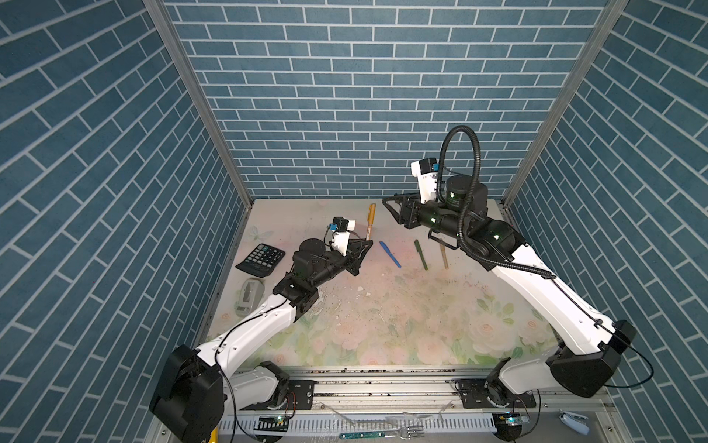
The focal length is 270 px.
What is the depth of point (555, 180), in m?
0.964
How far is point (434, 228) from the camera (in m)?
0.560
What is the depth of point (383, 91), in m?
0.892
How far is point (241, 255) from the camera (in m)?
1.051
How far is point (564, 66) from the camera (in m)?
0.842
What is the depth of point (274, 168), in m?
1.129
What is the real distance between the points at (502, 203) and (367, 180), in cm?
64.8
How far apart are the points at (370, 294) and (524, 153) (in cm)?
82.2
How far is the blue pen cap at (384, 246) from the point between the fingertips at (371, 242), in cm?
33.7
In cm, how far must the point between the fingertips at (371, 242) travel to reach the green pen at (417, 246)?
37.8
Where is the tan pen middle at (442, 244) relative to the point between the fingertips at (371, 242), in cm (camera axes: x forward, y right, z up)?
-19.7, 14.1, 0.9
